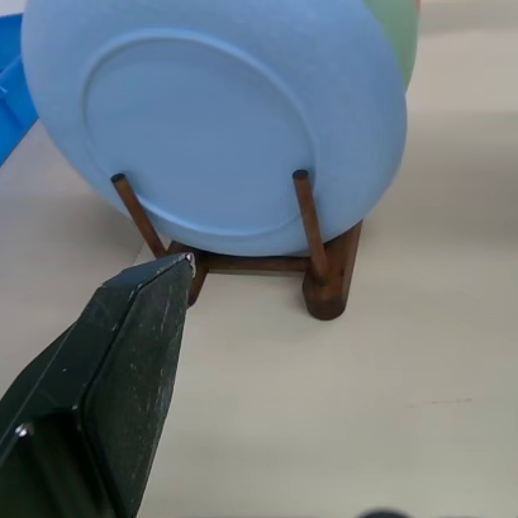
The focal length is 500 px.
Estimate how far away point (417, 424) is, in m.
0.219
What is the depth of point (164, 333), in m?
0.084
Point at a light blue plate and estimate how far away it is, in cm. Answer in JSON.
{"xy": [200, 69], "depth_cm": 19.5}
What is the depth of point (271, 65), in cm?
18.8
